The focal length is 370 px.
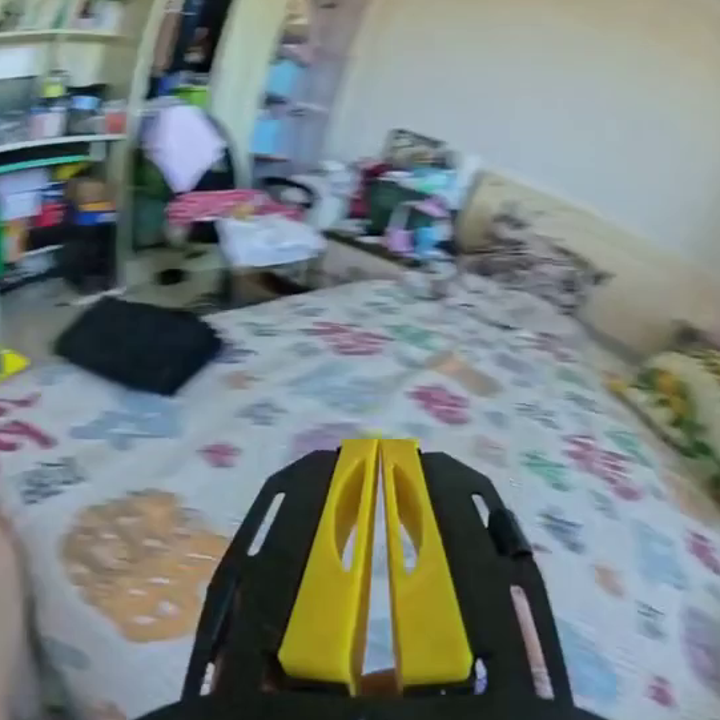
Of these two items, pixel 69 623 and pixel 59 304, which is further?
pixel 59 304

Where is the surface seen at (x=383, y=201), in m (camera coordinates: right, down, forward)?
(0.116, -0.841, 1.924)

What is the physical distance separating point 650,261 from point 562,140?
76.3cm

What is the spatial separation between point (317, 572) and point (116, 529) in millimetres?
403

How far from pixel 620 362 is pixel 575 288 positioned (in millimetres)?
404

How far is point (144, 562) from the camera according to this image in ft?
1.034

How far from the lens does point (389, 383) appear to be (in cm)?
76.0

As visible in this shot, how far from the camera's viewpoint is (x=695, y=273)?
55.26 inches

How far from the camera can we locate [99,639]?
22.9 cm

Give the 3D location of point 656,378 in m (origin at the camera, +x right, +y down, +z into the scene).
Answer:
(1.082, 0.011, 1.113)

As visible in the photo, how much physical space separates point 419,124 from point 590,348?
1.603 m

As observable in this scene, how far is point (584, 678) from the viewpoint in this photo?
271mm

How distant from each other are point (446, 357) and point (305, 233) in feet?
2.953

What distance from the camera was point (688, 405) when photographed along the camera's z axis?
0.918 m

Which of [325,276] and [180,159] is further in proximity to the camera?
[325,276]

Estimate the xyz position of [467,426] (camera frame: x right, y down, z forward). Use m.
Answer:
(0.207, 0.122, 0.686)

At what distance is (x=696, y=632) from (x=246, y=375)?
90.8 cm

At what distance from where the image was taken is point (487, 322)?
1.363 m

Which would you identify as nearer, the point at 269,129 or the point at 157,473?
the point at 157,473

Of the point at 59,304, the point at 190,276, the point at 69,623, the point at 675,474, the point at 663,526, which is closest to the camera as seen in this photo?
the point at 69,623

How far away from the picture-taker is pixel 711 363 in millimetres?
977

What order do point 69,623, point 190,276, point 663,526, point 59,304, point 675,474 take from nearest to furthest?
1. point 69,623
2. point 663,526
3. point 675,474
4. point 59,304
5. point 190,276

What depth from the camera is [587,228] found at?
167.3 centimetres
